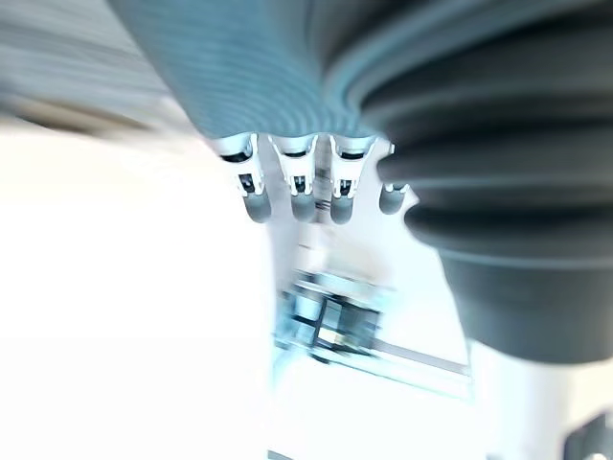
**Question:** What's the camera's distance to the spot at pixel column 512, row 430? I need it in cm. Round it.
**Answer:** Around 9 centimeters.

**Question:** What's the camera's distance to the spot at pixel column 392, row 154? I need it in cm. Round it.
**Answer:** Roughly 7 centimeters from the viewpoint.

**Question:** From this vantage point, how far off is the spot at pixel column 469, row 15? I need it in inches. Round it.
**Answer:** The camera is 2 inches from the spot at pixel column 469, row 15.

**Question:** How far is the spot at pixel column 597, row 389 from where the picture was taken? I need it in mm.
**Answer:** It's 77 millimeters away.

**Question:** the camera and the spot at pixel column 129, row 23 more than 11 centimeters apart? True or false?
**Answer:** False

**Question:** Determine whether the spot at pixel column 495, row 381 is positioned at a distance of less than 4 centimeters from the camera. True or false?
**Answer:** False

